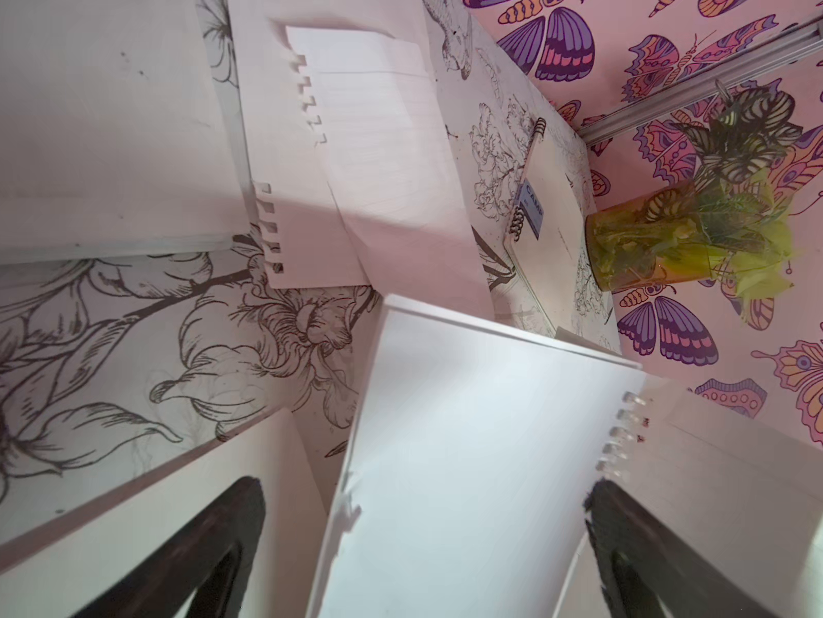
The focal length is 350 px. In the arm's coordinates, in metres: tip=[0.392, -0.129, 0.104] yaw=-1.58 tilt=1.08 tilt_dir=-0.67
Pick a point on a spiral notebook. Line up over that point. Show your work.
Spiral notebook: at (542, 241)
Going straight down, the gripper lands at: (270, 469)
Error right in the picture ≈ 0.316 m
Error up in the picture ≈ 0.220 m
Picture right, in the arm's axes = (cos(yaw), sin(yaw)) = (cos(-1.58), sin(-1.58)) = (-0.009, -1.000)
Picture up, in the arm's axes = (-sin(yaw), cos(yaw)) = (1.000, -0.009)
Move = error right * picture right + error up * picture up = 0.316 * (-0.009, -1.000) + 0.220 * (1.000, -0.009) = (0.217, -0.318) m
Goal = tip + move = (0.392, -0.129) + (0.217, -0.318) = (0.609, -0.447) m
Distance to move = sqrt(0.217^2 + (-0.318)^2) = 0.385 m
Lined up already (within 0.02 m)? 0.385 >= 0.02, so no
